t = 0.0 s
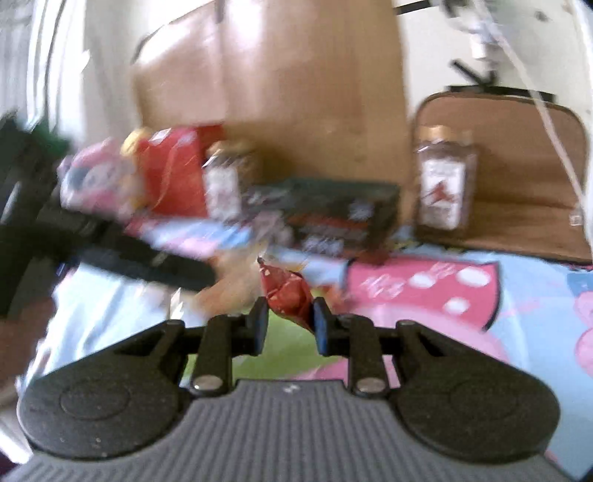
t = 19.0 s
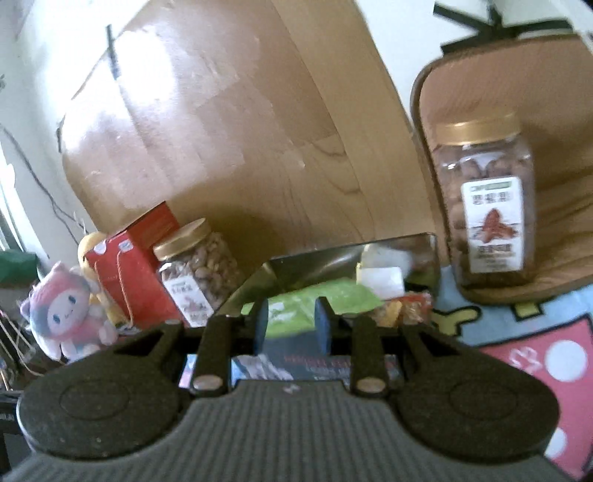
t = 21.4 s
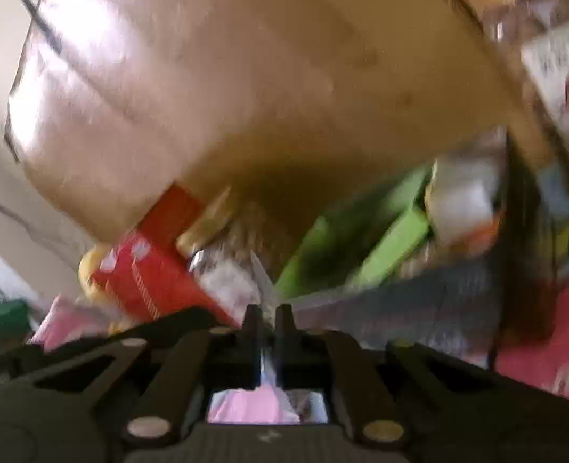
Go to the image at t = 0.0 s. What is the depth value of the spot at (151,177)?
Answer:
It's 57.2cm away.
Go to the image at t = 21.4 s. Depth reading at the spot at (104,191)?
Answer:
Around 63.7cm.
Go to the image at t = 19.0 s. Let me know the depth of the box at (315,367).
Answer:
Estimated at 19.3cm.
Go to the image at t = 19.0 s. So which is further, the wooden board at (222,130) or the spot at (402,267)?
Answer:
I think the wooden board at (222,130).
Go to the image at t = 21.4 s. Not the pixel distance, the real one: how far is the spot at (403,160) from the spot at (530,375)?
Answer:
That's roughly 27.7cm.
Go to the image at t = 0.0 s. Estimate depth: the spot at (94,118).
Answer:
68.7cm from the camera.
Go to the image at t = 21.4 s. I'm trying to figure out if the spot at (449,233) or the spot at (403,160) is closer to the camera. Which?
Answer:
The spot at (449,233), I think.
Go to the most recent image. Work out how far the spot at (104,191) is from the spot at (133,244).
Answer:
Straight line: 24.3cm.
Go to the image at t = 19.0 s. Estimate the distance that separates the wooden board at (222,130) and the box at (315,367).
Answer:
It comes to 32.6cm.
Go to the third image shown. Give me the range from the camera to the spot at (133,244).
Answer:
45.1cm, roughly.
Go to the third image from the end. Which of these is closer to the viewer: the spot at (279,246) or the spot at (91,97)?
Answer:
The spot at (279,246), I think.
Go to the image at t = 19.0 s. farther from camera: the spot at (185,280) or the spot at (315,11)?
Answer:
The spot at (185,280) is more distant.
